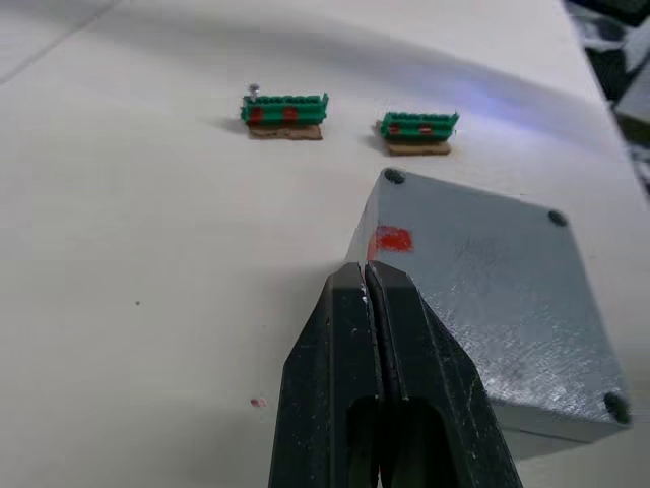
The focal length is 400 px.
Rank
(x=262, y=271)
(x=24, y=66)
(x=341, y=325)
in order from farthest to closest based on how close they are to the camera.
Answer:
1. (x=24, y=66)
2. (x=262, y=271)
3. (x=341, y=325)

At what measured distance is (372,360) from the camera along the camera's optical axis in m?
0.06

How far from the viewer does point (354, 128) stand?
22.9 centimetres

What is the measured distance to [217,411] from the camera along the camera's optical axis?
117 millimetres

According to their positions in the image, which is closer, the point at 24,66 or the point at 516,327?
the point at 516,327

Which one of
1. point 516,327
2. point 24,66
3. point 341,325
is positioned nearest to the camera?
point 341,325

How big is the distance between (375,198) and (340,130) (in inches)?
4.22

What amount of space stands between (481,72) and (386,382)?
30.2 cm

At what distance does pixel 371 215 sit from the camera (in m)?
0.13

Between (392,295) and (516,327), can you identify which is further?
(516,327)

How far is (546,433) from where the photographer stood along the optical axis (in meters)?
0.11

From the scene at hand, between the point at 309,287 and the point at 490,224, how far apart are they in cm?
6.8

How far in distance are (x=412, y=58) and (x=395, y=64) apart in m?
0.02

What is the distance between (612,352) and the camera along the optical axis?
10.8 centimetres

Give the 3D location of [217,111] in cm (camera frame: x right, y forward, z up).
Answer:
(-5.8, 21.1, 7.0)

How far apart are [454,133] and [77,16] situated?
0.779 ft

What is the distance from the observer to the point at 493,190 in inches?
8.76

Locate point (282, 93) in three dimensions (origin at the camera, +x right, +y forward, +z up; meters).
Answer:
(-0.025, 0.233, 0.088)

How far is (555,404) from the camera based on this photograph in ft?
0.31

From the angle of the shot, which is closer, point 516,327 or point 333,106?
point 516,327

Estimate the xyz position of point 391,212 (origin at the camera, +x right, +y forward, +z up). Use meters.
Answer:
(0.020, 0.122, 0.009)

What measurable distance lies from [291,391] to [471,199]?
9.9 cm

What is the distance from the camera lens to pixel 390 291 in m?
0.09
